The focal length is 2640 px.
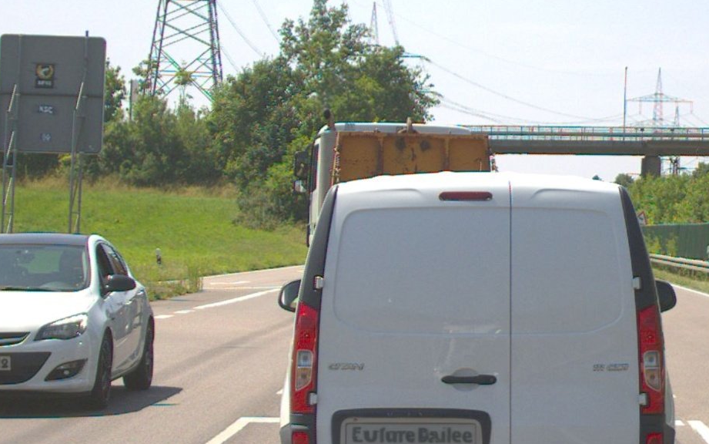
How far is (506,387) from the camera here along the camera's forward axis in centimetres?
1119

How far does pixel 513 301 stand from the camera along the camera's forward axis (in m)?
11.3

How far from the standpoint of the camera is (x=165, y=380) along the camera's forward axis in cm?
2578

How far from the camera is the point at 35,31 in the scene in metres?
57.9

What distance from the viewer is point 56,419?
68.1ft

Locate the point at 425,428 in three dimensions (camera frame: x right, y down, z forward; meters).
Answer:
(0.31, 0.88, 11.33)

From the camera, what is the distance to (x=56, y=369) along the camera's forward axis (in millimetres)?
22669

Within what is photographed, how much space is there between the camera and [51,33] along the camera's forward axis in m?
57.8

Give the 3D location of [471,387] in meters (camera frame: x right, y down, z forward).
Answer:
(0.50, 0.70, 11.29)

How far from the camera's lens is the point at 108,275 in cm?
2474

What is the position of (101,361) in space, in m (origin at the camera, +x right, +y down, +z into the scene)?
(-2.16, 1.18, 22.64)

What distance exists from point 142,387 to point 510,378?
12.3 m

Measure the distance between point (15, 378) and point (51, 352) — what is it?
0.37 metres

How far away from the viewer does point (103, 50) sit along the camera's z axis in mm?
57727
